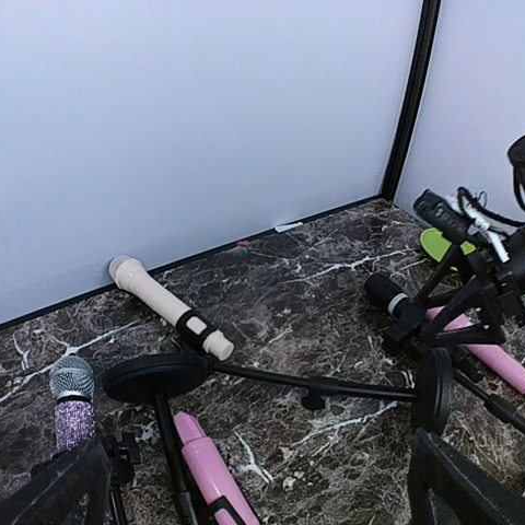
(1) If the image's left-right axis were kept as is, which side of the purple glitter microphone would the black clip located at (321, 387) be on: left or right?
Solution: Right.
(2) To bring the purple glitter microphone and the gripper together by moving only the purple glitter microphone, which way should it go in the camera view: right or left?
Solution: Right.
